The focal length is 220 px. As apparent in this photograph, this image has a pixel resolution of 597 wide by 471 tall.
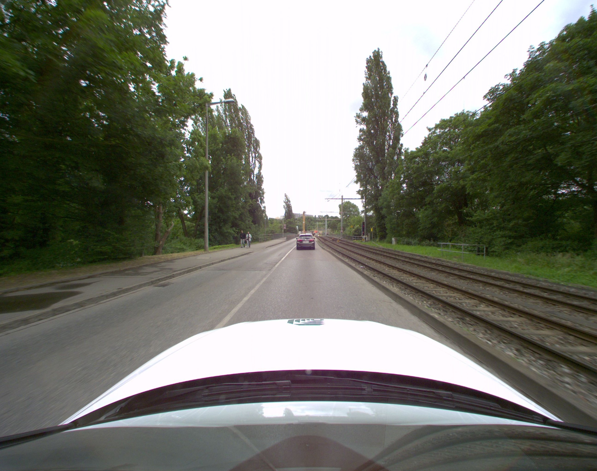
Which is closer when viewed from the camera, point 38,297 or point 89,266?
point 38,297

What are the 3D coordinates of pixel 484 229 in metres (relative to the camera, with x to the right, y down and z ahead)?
(14.65, -0.39, 18.02)

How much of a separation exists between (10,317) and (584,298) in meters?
14.0

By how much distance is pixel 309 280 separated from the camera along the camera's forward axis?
24.0 feet

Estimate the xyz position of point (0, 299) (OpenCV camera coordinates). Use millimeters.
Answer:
(-6640, 1408, 4911)

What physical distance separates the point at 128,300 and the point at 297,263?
7.39 metres

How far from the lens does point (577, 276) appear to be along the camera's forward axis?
8515 mm

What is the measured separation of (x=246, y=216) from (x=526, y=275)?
3409 centimetres

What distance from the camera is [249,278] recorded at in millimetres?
7972

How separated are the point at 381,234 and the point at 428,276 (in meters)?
28.5

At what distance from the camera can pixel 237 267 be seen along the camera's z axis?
10.4 metres

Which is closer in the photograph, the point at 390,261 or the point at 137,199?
the point at 137,199

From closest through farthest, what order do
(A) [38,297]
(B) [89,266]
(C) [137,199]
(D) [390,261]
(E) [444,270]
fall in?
(A) [38,297] → (B) [89,266] → (C) [137,199] → (E) [444,270] → (D) [390,261]

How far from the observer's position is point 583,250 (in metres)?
12.8

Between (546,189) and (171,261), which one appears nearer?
(171,261)

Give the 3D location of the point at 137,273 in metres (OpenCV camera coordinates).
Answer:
(-5.97, 1.40, 8.08)

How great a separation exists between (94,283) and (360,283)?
787 cm

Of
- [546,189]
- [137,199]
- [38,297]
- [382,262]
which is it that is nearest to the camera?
[38,297]

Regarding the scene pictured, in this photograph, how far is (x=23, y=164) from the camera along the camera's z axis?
672cm

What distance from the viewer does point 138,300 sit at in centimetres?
544

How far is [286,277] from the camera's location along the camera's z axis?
8059mm

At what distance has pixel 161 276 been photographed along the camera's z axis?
759 cm

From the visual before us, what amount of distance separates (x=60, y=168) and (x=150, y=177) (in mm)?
3260
